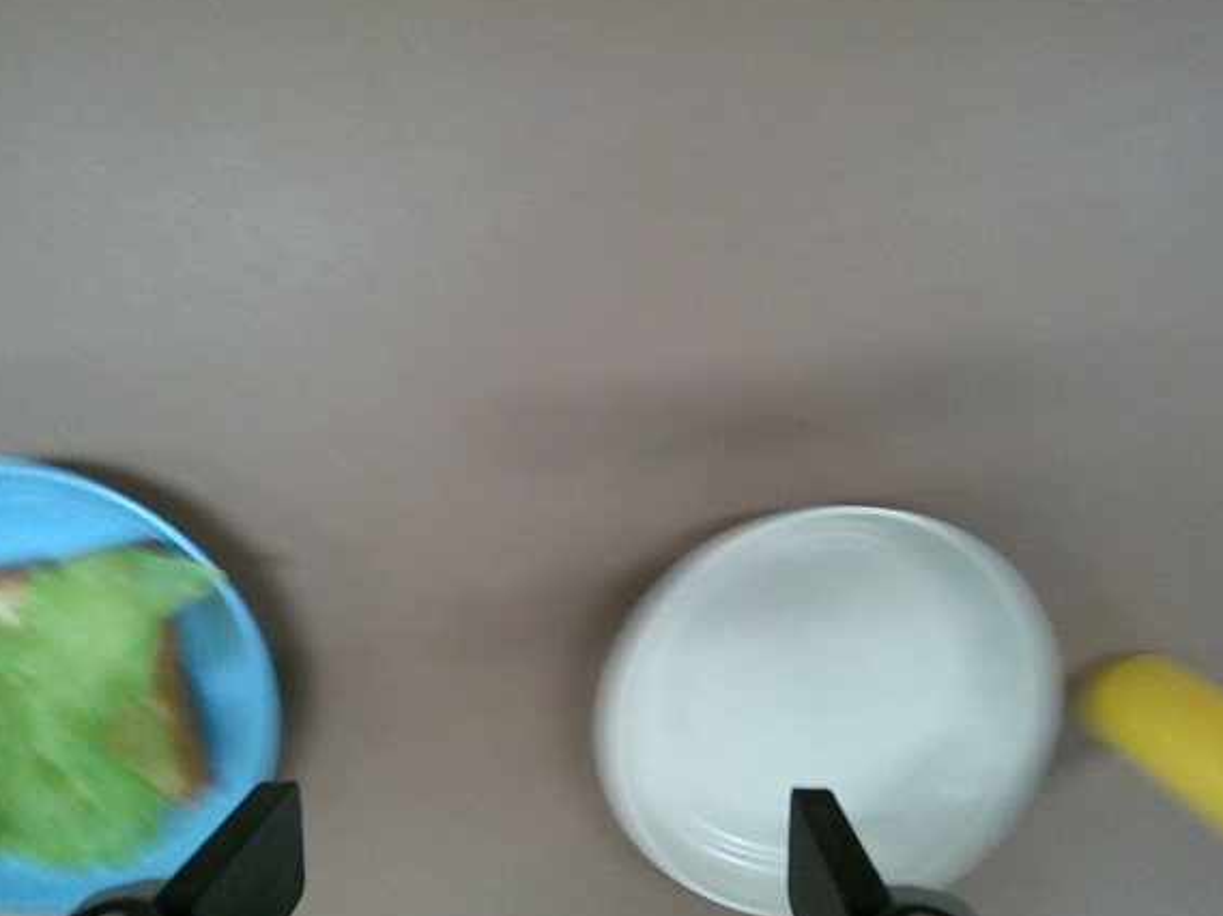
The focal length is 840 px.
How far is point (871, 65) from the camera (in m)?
0.319
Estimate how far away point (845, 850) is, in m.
0.124
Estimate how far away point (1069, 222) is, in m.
0.336
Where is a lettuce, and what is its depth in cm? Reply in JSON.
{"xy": [18, 699], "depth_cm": 30.7}
